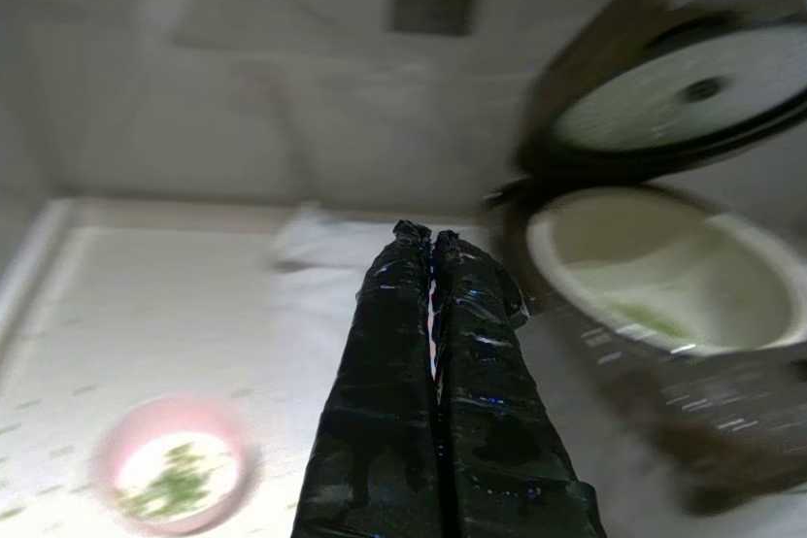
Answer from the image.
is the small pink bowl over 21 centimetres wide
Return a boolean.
false
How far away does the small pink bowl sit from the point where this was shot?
about 55.2 centimetres
